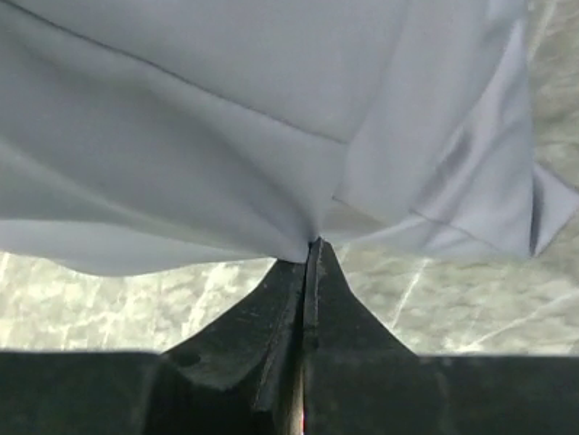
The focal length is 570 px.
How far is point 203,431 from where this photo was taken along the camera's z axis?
4.8 cm

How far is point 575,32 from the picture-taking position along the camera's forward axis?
264 mm

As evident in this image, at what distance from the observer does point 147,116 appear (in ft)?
0.46

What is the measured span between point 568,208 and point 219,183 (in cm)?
18.1

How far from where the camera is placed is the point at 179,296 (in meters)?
0.35

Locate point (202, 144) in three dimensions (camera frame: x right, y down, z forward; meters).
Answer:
(-0.022, -0.019, 0.147)

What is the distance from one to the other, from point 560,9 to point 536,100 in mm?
48

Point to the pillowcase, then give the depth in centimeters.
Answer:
(176, 31), 13.4 centimeters

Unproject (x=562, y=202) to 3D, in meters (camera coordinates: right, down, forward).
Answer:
(0.126, -0.007, 0.255)

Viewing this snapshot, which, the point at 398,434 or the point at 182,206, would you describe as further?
the point at 182,206

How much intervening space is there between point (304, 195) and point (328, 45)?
0.04 meters

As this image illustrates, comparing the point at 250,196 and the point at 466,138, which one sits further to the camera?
the point at 466,138

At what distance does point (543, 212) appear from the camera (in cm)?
25.3

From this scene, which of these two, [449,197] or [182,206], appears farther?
[449,197]

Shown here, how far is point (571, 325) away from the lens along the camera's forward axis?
0.835 feet

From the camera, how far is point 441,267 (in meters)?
0.28

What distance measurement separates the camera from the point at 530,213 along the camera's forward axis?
250mm

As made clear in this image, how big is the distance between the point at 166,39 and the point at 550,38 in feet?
0.70
